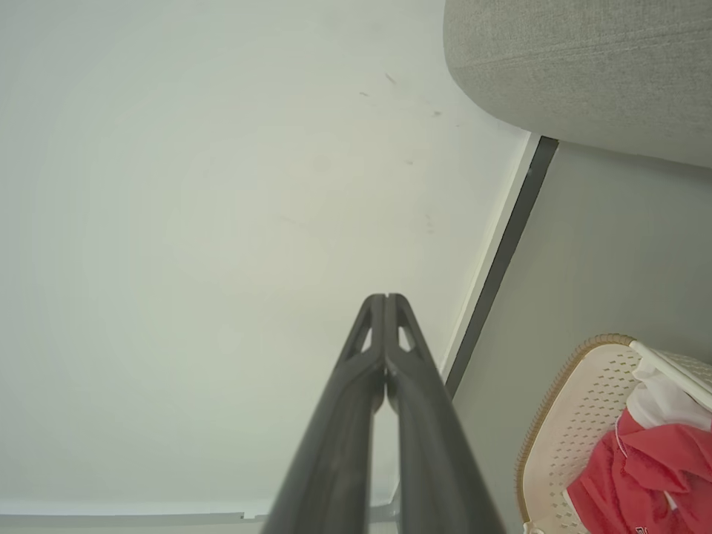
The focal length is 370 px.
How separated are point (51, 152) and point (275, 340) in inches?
18.28

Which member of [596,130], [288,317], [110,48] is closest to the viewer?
[596,130]

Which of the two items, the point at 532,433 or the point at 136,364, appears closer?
the point at 532,433

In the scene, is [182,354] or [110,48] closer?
[110,48]

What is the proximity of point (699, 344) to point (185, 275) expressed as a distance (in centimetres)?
77.5

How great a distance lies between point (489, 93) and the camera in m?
0.34

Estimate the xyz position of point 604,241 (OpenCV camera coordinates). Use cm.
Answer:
(37.7, -4.1, 50.9)

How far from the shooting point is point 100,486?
866 mm

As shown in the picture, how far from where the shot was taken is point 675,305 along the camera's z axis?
38.8cm

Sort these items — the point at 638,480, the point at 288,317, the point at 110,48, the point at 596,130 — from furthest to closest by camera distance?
1. the point at 288,317
2. the point at 110,48
3. the point at 638,480
4. the point at 596,130

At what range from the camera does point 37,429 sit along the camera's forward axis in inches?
30.70

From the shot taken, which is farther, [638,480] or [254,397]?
[254,397]

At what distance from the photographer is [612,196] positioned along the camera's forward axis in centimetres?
50.6

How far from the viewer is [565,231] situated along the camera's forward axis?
1.945 feet

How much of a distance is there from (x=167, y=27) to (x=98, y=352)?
574mm

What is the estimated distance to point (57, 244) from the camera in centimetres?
63.7

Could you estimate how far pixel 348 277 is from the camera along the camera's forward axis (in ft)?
2.37

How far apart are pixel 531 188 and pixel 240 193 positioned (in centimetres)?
52.8

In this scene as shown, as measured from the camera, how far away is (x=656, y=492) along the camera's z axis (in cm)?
35.0

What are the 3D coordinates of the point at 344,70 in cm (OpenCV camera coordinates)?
(-1.6, -30.3, 58.6)

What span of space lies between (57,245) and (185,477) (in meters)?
0.60

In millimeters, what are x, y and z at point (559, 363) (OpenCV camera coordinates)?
(336, 158, 551)

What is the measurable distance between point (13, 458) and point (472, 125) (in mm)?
1173
